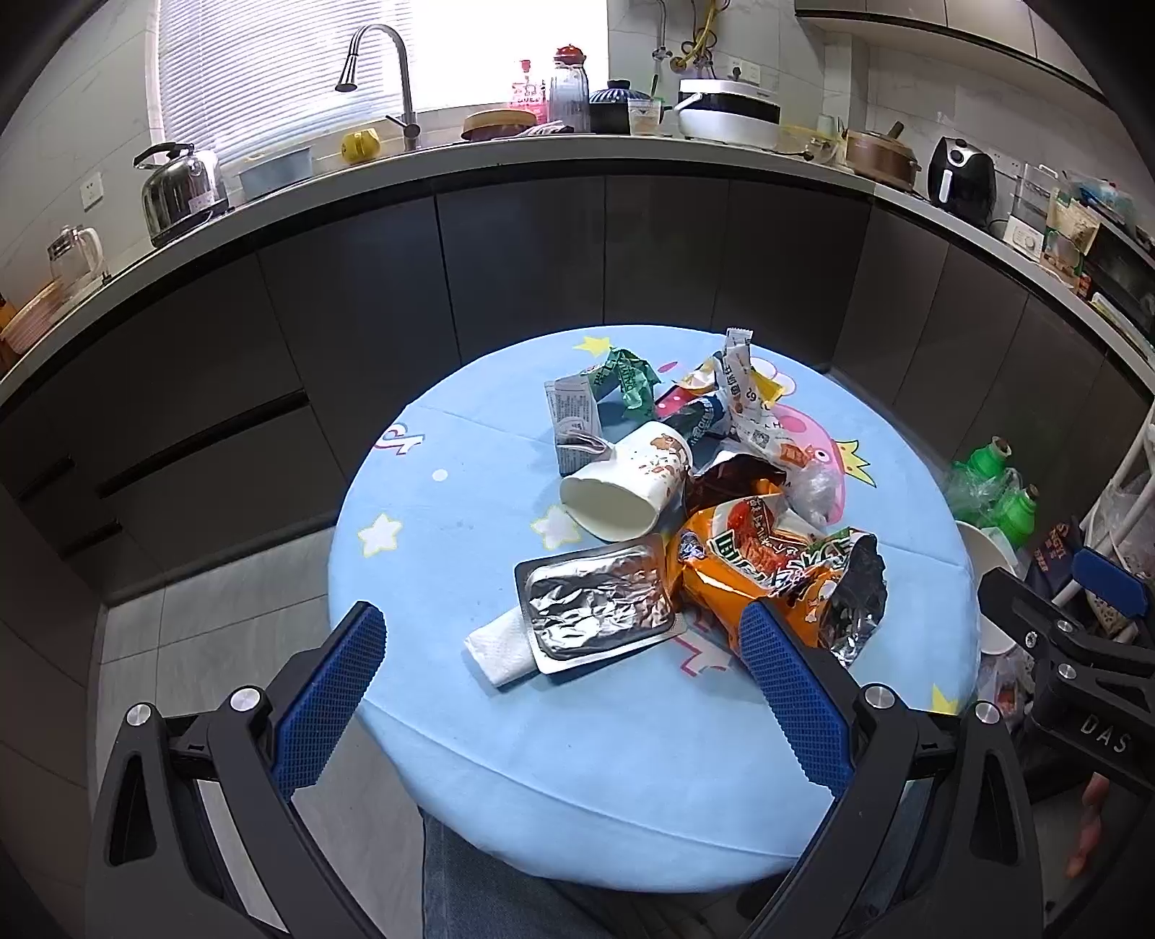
In a smallest-to-largest lineup, would putting the white napkin at column 499, row 647 before the silver foil packet at column 591, row 604 be a mistake?
A) no
B) yes
A
With a close-up lens at one fixed working distance, which of the white napkin at column 499, row 647 or the silver foil packet at column 591, row 604 would take more scanning to image completely?
A) the white napkin
B) the silver foil packet
B
